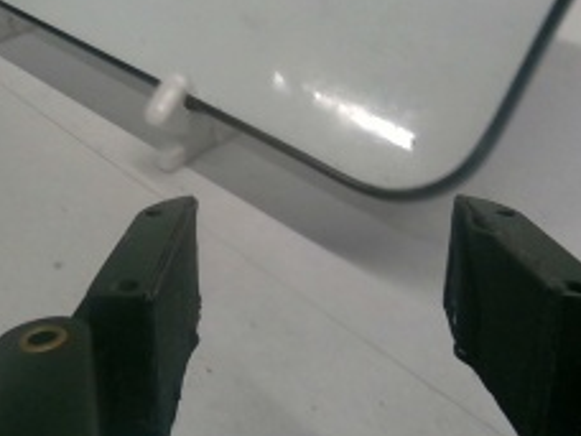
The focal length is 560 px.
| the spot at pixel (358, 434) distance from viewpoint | 154 millimetres. |
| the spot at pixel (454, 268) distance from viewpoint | 97 millimetres. |
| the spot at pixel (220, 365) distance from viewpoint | 169 millimetres. |
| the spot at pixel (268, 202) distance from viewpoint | 218 millimetres. |
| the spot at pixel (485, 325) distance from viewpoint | 88 millimetres. |
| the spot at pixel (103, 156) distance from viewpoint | 240 millimetres. |
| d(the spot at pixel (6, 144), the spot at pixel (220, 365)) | 155 millimetres. |
